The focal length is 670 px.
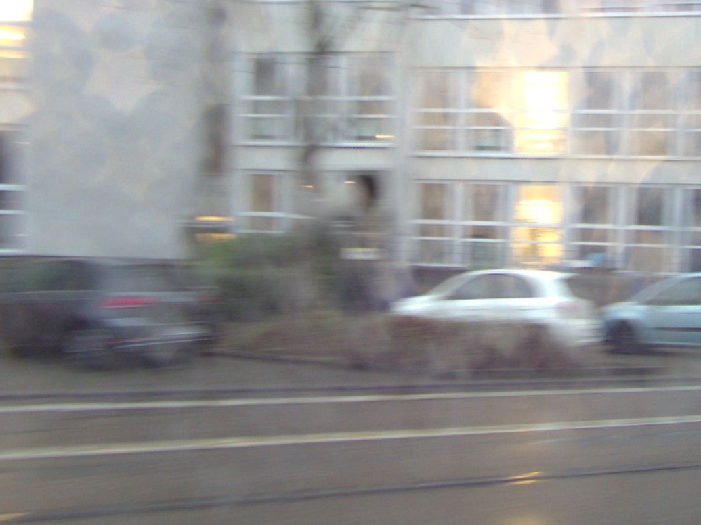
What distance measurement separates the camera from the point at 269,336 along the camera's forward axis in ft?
36.2

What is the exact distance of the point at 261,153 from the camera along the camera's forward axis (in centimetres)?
2275

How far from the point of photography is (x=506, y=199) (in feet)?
72.6

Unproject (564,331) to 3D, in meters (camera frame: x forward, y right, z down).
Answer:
(10.39, 3.46, 1.08)

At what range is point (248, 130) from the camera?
23761 millimetres

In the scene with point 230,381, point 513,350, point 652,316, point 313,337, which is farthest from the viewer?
point 652,316

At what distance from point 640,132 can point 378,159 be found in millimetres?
11198

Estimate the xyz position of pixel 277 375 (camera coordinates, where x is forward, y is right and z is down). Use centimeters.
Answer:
(842, -87, 134)

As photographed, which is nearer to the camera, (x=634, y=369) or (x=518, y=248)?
(x=634, y=369)

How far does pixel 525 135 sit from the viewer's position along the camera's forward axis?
22093 millimetres

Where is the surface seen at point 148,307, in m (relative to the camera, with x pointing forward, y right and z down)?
(9.27, -2.59, 0.57)

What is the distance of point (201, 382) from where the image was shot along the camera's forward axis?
26.5ft

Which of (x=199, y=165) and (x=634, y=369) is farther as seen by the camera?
(x=199, y=165)

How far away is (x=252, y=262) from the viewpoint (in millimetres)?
15714

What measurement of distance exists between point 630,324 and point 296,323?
6197 mm

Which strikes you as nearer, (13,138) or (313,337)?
(313,337)

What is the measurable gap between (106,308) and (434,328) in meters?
4.29

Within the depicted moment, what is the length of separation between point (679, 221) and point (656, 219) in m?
0.75

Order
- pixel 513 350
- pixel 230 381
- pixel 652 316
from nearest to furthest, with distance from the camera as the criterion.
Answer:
pixel 230 381, pixel 513 350, pixel 652 316

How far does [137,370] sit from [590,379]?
5847 mm

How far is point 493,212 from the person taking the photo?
27.2 meters

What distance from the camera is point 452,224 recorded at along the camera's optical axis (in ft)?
74.7

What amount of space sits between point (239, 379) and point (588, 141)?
69.2 ft
